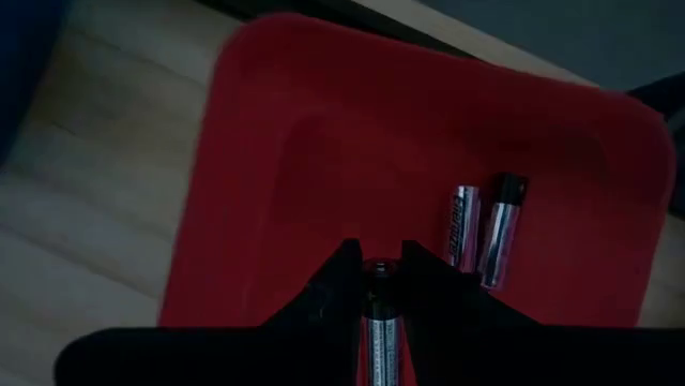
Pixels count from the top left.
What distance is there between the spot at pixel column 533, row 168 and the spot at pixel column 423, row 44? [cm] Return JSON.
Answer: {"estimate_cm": 7.2}
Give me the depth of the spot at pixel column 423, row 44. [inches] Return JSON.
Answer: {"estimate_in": 5.8}
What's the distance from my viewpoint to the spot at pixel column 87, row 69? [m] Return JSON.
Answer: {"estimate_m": 0.156}
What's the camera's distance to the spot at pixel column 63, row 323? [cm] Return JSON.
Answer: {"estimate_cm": 15.7}
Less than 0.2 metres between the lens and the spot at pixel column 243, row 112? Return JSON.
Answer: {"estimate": true}
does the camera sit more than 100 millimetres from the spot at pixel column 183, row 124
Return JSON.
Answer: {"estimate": true}
